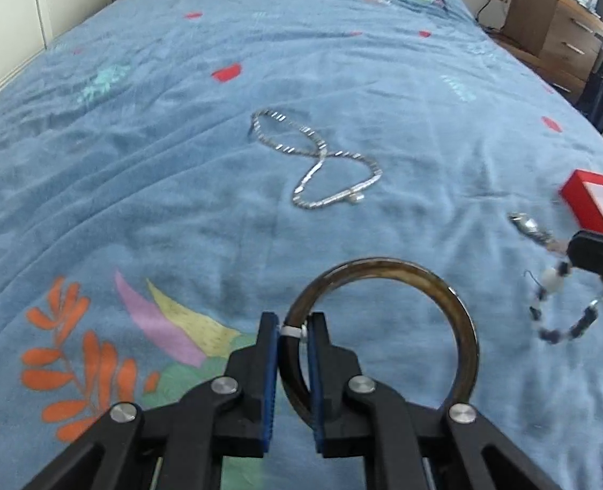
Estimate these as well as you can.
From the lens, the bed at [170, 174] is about 0.249 m away.
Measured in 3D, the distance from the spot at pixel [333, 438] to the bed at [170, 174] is 0.238 m.
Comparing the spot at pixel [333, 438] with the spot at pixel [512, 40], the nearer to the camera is the spot at pixel [333, 438].
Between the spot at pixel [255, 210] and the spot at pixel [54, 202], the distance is 0.183 m.
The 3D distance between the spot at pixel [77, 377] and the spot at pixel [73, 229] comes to 0.115 m.
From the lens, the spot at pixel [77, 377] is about 0.155 m away.
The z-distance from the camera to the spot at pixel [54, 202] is 0.226 m.
